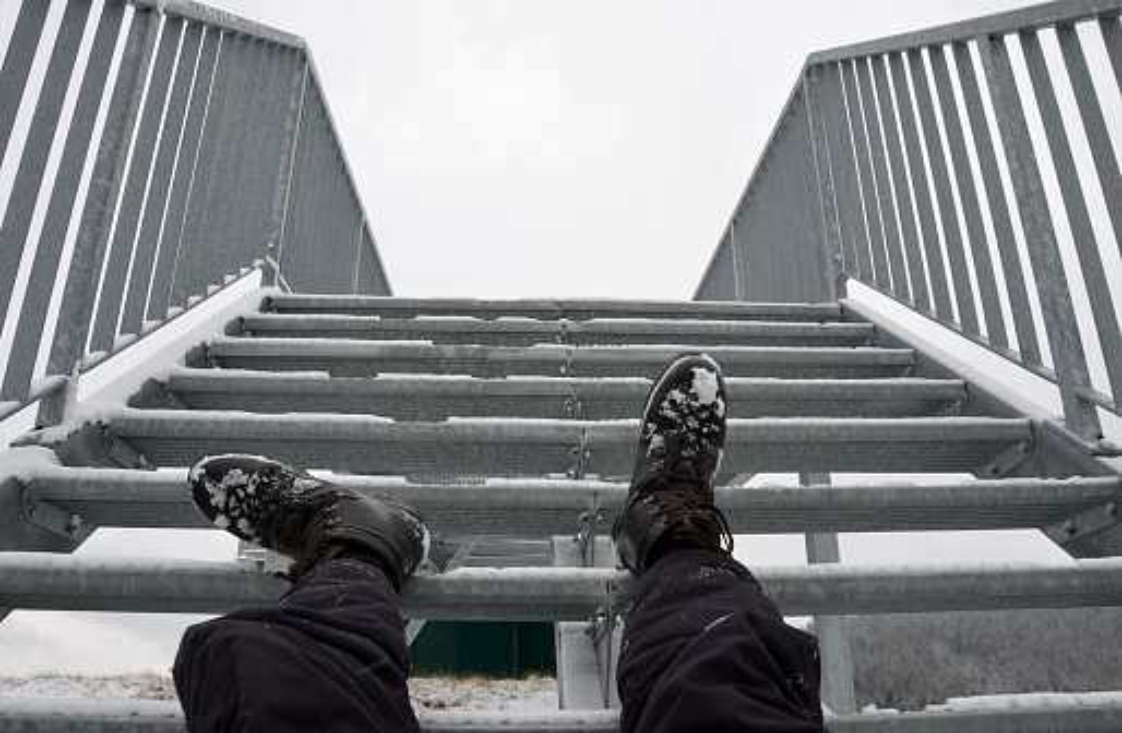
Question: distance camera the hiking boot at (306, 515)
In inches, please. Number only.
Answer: 44.1

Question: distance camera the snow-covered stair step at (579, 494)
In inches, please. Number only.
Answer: 50.0

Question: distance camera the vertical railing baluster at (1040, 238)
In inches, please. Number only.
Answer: 60.2

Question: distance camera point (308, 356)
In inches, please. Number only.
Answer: 70.9

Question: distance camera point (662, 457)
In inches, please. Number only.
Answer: 48.3

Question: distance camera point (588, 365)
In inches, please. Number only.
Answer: 72.8

